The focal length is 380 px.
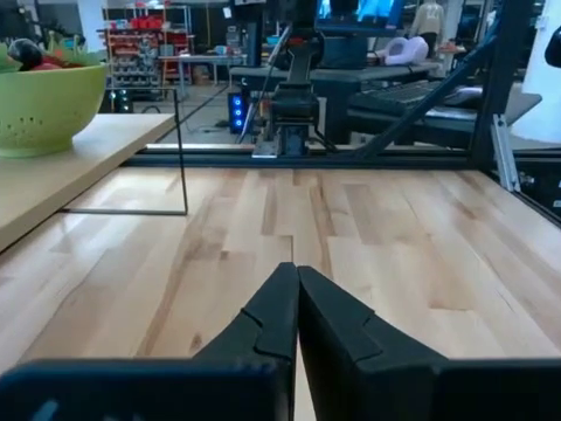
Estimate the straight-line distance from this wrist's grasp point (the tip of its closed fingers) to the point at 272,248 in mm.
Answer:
253

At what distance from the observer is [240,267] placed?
13.36 inches

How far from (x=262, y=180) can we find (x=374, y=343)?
42.8 cm

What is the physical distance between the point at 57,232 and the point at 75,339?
16.2 centimetres

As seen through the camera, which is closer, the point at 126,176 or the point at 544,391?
the point at 544,391

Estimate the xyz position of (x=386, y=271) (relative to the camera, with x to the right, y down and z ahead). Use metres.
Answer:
(0.091, 0.053, 0.333)

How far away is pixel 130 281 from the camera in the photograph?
1.057 feet

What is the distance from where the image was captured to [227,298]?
30.4 centimetres

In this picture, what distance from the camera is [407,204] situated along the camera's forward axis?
1.415ft

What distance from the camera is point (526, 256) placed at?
35.0 centimetres

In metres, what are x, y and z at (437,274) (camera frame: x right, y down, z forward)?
(0.134, 0.055, 0.330)

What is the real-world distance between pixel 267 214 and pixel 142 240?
0.437ft

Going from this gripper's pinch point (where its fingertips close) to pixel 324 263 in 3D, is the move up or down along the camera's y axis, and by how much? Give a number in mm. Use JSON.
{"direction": "down", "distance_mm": 28}

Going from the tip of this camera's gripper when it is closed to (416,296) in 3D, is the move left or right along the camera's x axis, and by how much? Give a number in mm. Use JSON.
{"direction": "right", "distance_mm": 104}

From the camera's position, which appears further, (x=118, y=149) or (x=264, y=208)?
(x=118, y=149)

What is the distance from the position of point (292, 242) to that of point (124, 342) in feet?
0.572

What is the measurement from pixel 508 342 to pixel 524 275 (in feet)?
0.278

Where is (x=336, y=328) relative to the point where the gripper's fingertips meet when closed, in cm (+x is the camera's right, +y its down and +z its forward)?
(0.5, 0.1, -4.1)

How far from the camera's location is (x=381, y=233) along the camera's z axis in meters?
0.382

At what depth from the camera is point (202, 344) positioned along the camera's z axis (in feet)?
0.874

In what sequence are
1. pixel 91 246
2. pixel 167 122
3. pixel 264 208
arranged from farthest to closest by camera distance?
pixel 167 122
pixel 264 208
pixel 91 246

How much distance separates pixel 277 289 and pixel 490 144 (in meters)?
0.560

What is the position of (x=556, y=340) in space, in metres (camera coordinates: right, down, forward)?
(0.192, 0.091, 0.270)

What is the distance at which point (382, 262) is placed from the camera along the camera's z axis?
0.344 metres

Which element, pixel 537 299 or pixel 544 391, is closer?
pixel 544 391

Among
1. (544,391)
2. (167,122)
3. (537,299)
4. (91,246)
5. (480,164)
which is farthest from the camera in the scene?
(167,122)

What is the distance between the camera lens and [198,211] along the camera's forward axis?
42.3 cm
